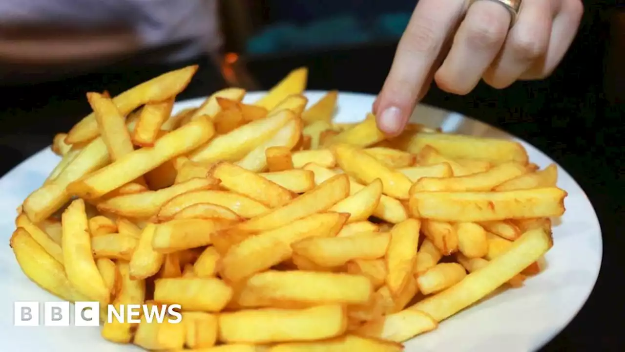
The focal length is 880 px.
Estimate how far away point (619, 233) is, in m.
0.49
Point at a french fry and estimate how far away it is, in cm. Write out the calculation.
Location: (488, 205)
Endpoints: (408, 206), (563, 202)
Span in the image = √((563 − 408)² + (206 − 202)²) = 155 px
Real span ≈ 7.3 cm
Depth = focal length × real span ÷ span in the image = 880 × 7.3 ÷ 155 = 41.4 cm
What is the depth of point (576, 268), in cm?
42.1
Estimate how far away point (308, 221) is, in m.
0.39
